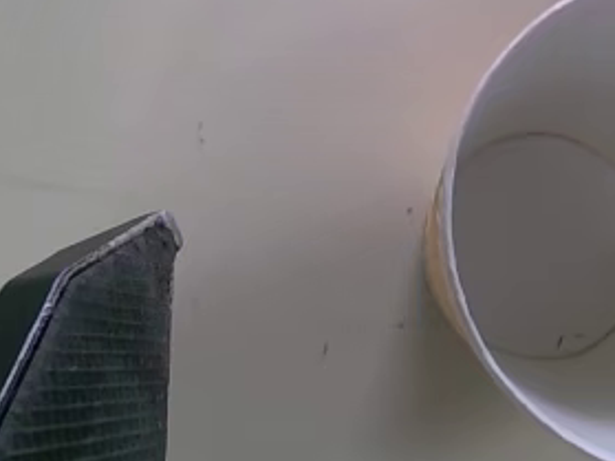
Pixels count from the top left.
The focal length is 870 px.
The surface at column 505, row 62 is it farther from camera than the surface at column 49, row 190?
No
If I'm looking through this camera, how far away is the surface at column 303, row 384, in centimetres?
Around 19.1 cm
How far is the surface at column 563, row 360 from me, looking through this camera, in centimetres?
Around 19.6 cm
Next, the distance between the surface at column 505, row 62 and the surface at column 239, row 285. Answer in centimetres.
Around 8.4 cm
What's the camera's distance to the surface at column 508, row 164, in centimetres?
Around 20.0 cm
